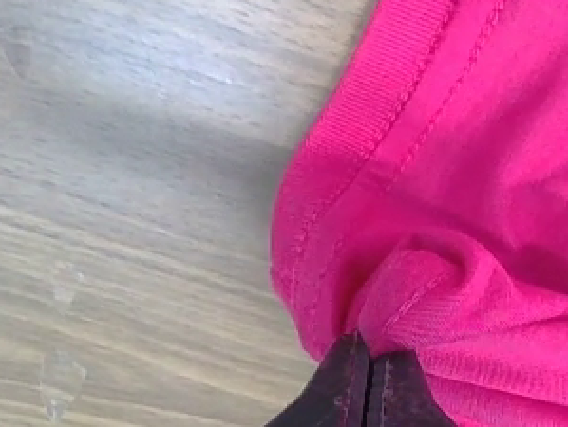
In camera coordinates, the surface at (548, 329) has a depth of 17.4 cm.
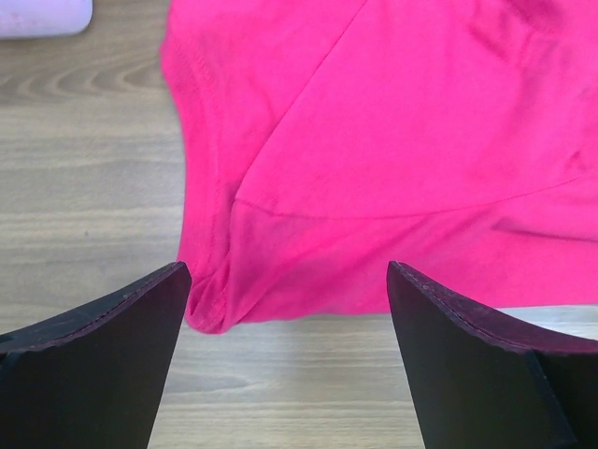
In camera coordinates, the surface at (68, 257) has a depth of 25.9 cm.
